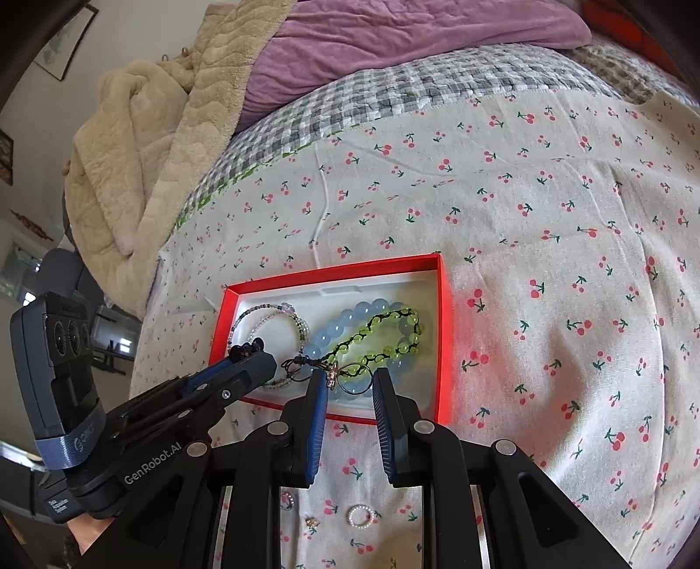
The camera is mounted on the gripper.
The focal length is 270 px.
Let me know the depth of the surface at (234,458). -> 6.7 cm.
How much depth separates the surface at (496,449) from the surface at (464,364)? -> 10.3 cm.
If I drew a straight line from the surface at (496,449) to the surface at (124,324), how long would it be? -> 307.0 cm.
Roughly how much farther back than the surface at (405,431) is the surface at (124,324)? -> 195.5 cm.
